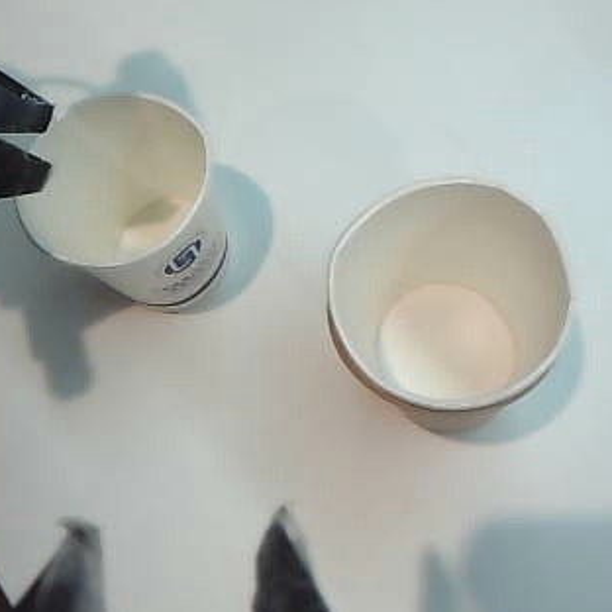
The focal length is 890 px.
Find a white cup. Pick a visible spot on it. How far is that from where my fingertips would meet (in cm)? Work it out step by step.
Where the fingertips would meet: at (184, 528), depth ~ 9.6 cm
White cup: at (124, 212), depth ~ 40.4 cm
Forward = object depth - fingertip depth = 40.4 - 9.6 = 30.8 cm
Right of the fingertips ~ -5.6 cm
Down from the fingertips ~ -2.3 cm
Distance = sqrt(forward**2 + right**2 + down**2) = sqrt(30.8**2 + (-5.6)**2 + (-2.3)**2) = 31.4 cm
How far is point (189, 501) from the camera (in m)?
0.36
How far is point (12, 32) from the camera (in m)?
0.48
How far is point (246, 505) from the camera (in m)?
0.35
